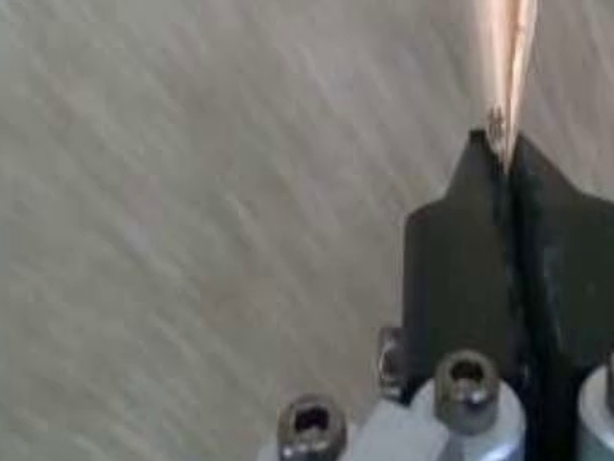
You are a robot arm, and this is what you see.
Prompt: Distance from the surface at (328, 102) to the surface at (202, 205), in metres? Return JSON.
Response: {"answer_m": 0.041}

Prompt: Does the surface at (191, 377) lie farther from the camera than the surface at (460, 210)? Return JSON.
Response: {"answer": true}

Prompt: Give me the depth of the surface at (328, 102). Measure in metres. Return JSON.
Response: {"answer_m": 0.209}

